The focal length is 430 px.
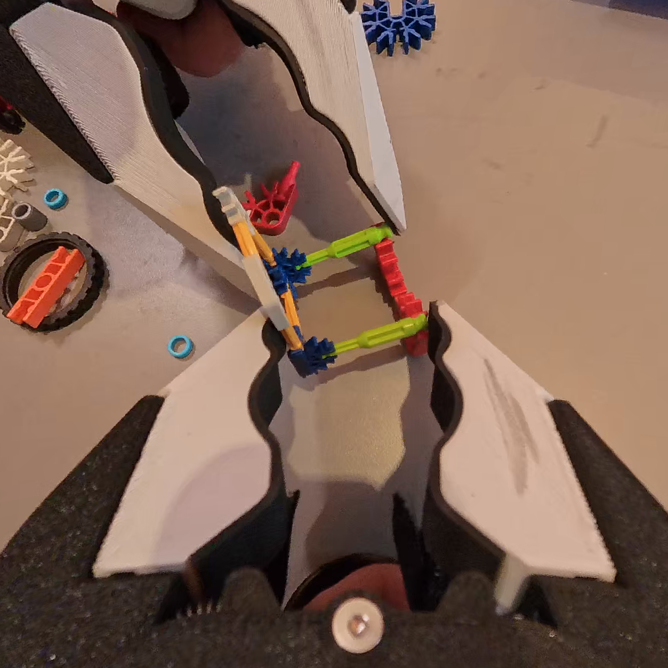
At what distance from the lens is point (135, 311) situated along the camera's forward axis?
0.623 ft

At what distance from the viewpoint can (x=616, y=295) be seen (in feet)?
0.53

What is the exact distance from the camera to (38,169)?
224 millimetres

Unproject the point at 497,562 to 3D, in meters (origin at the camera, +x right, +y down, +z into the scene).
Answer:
(0.025, 0.035, 0.062)

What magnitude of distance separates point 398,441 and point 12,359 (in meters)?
0.17

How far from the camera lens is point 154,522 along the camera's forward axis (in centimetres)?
6.8

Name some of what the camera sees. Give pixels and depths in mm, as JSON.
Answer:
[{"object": "blue connector", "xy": [397, 22], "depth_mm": 215}]

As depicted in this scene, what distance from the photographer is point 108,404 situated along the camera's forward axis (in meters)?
0.18

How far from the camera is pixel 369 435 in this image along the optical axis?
0.16m

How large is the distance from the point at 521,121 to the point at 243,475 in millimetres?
197

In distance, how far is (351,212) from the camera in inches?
7.51

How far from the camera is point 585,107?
0.627 ft

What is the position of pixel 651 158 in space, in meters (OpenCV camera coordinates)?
(0.136, -0.074, 0.178)
